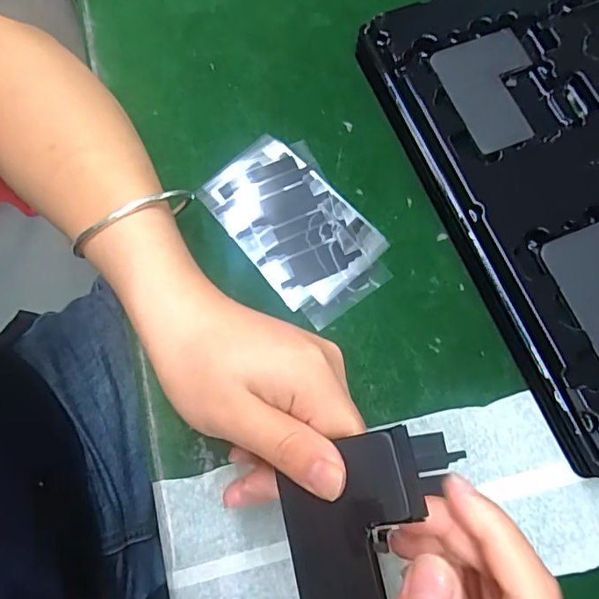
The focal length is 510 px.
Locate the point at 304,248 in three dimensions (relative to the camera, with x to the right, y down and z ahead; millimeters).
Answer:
(3, -31, 300)

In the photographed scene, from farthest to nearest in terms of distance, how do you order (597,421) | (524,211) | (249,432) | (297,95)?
(297,95)
(524,211)
(597,421)
(249,432)

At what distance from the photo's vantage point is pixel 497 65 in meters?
0.313

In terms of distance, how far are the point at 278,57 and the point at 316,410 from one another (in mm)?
256

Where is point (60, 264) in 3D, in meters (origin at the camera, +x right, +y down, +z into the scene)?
(-0.558, -0.081, 1.180)

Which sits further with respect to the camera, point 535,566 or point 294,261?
point 294,261

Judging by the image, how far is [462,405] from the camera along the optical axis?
27.7 cm

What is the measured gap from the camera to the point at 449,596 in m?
0.150

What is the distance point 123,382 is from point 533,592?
422mm

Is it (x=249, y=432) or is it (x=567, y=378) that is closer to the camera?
(x=249, y=432)

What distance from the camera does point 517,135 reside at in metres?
0.296

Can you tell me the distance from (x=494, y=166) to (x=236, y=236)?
0.154 meters

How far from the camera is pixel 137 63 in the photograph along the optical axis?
33.4 centimetres

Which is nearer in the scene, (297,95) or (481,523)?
(481,523)

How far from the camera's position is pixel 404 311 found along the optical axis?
29.3 centimetres

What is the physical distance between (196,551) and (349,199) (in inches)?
8.36

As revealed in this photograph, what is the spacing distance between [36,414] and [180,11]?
367 mm

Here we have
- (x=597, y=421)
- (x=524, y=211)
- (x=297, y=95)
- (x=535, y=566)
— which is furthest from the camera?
(x=297, y=95)

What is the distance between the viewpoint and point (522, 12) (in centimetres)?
31.4

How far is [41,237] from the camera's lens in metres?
1.142

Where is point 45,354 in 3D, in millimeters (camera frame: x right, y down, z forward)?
(-247, 53, 494)

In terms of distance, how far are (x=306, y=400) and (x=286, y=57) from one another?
0.253 metres

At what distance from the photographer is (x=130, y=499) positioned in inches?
18.56
